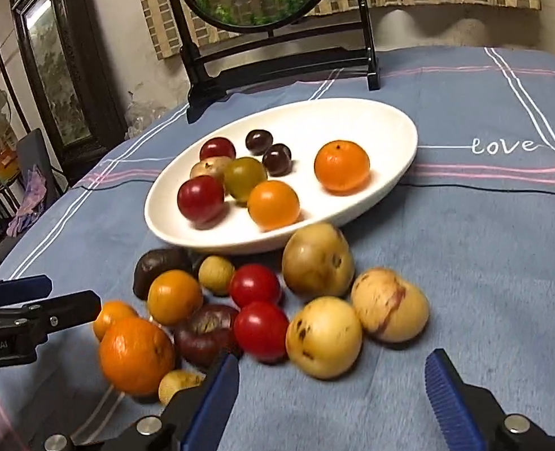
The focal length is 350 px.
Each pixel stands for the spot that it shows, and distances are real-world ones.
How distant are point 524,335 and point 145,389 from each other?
0.204 metres

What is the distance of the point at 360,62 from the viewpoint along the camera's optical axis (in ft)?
1.807

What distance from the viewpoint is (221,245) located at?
0.720 ft

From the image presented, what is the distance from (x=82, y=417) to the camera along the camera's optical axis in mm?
180

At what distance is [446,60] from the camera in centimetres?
52.2

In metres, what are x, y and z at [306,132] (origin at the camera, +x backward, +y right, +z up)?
(-0.385, 0.031, 0.106)

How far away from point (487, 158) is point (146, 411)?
32.5 centimetres

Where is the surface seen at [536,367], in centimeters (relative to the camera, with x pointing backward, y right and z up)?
(-12.1, 12.1, -6.6)

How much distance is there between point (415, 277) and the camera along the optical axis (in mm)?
192

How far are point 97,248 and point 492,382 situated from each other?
0.378 meters

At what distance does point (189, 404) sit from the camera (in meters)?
0.084

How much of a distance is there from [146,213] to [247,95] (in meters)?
0.407

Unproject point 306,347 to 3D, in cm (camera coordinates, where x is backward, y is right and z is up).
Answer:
(-14.9, 1.2, -5.5)

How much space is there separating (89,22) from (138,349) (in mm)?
1756

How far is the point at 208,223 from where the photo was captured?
301mm

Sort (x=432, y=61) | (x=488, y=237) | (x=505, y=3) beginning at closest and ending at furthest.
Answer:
(x=488, y=237) < (x=432, y=61) < (x=505, y=3)

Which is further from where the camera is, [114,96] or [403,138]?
[114,96]

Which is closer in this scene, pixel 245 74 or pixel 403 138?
pixel 403 138

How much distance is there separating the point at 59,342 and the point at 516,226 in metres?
0.372

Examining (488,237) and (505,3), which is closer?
(488,237)

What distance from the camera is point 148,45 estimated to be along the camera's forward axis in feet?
4.559

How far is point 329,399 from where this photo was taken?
14.9cm

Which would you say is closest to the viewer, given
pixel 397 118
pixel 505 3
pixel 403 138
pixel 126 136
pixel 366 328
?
pixel 366 328
